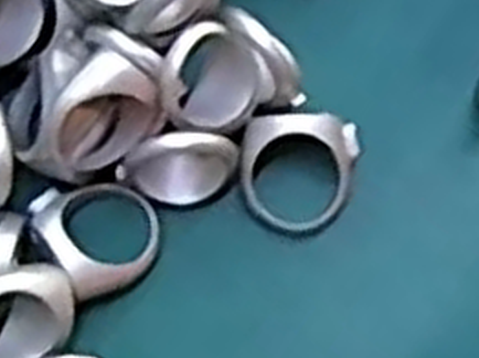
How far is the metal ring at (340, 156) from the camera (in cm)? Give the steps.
Endpoints: (300, 112), (300, 235)
Physical size ≈ 2.3 cm
Apparent size = 235 − 112 = 123 px
Focal length ≈ 1290 px
Depth = focal length × physical size / apparent size = 1290 × 2.3 / 123 = 24.1 cm
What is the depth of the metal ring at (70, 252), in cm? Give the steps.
Endpoints: (32, 231), (161, 231)
Physical size ≈ 2.4 cm
Apparent size = 161 − 32 = 129 px
Depth = focal length × physical size / apparent size = 1290 × 2.4 / 129 = 24.0 cm
